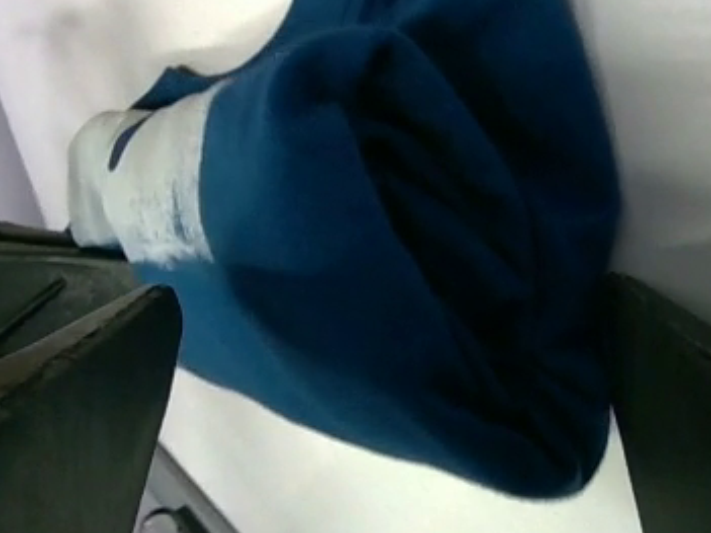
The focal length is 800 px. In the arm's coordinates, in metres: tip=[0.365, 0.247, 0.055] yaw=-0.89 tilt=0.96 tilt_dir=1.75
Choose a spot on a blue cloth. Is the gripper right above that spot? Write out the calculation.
Blue cloth: pixel (379, 232)
Where the gripper would land: (389, 299)
Offset right in the picture ~ 0.007 m
Offset up in the picture ~ 0.020 m
Picture right, in the arm's axes = (cos(yaw), sin(yaw)) = (cos(-0.89), sin(-0.89)) = (0.629, -0.777)
Picture up, in the arm's axes = (-sin(yaw), cos(yaw)) = (0.777, 0.629)
Move = offset right * picture right + offset up * picture up = 0.007 * (0.629, -0.777) + 0.020 * (0.777, 0.629) = (0.020, 0.007) m
Goal = tip + move = (0.365, 0.247) + (0.020, 0.007) = (0.385, 0.254) m
Distance to move = sqrt(0.020**2 + 0.007**2) = 0.021 m
Lined up (within 0.02 m)? 0.021 >= 0.02, so no
